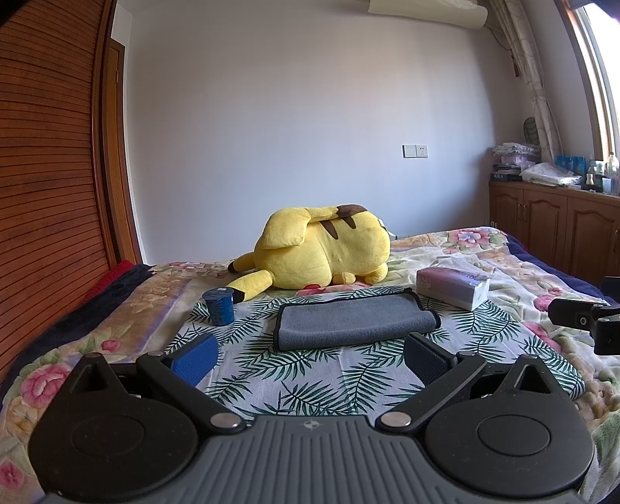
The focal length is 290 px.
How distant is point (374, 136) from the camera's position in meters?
1.549

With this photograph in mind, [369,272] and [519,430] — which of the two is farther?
[369,272]

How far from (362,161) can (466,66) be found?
3.528 ft

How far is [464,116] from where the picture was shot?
149.9 cm

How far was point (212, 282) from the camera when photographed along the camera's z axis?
82.6 centimetres

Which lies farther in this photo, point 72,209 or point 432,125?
point 432,125

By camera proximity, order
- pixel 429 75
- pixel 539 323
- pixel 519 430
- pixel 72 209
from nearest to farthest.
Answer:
pixel 519 430 < pixel 539 323 < pixel 72 209 < pixel 429 75

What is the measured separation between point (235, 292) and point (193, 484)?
624 mm

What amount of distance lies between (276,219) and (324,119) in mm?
1097

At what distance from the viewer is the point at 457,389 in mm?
69

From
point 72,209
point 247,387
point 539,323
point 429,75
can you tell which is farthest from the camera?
point 429,75

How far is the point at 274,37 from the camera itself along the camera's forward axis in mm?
1330

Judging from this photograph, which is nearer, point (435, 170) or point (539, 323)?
point (539, 323)

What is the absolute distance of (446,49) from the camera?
1.352m

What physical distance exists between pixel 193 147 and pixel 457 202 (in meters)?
1.680

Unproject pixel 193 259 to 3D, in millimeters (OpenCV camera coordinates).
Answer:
(-764, -57, 1739)

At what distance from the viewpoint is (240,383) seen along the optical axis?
0.364m

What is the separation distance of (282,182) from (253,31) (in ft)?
3.397

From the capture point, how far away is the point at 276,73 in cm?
141.1

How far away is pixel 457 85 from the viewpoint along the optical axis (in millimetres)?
1435

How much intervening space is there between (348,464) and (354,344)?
1.356 feet

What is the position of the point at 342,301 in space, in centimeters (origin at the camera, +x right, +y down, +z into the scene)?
(6.1, 6.8, 59.7)

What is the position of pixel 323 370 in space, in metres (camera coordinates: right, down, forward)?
(0.014, 0.143, 0.390)
